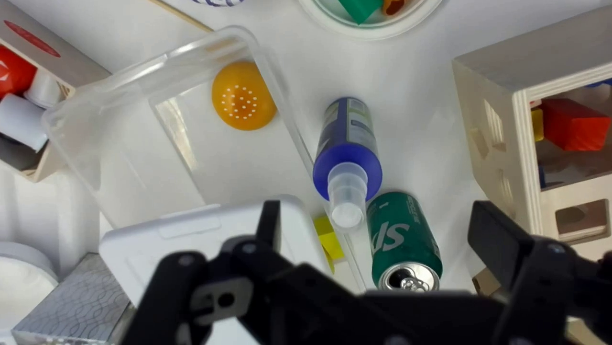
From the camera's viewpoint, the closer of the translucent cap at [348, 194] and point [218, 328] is the translucent cap at [348, 194].
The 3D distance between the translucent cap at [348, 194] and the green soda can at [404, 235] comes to 13.8 cm.
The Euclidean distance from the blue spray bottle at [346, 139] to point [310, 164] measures 4.1 cm.
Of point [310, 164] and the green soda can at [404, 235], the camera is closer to point [310, 164].
